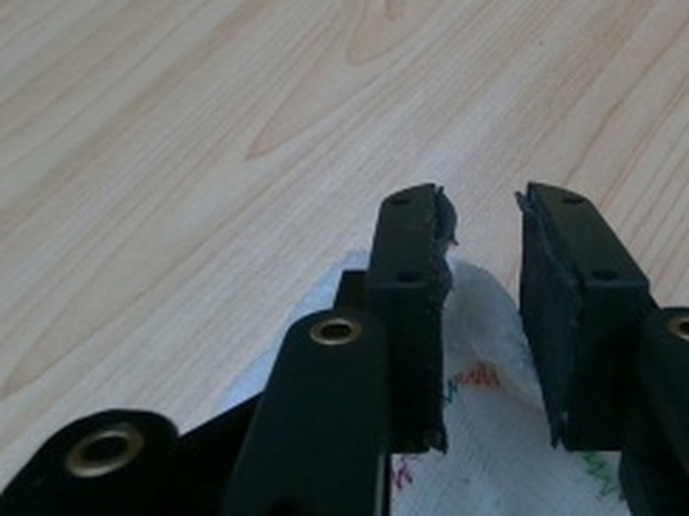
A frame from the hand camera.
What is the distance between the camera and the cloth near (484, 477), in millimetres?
108 millimetres
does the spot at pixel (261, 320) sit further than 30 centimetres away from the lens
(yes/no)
No
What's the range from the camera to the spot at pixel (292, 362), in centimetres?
7.0 centimetres
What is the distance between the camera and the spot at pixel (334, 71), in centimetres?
17.0 centimetres
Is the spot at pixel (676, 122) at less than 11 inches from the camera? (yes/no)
Yes
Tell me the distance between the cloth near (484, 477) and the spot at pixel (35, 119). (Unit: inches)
6.0 inches
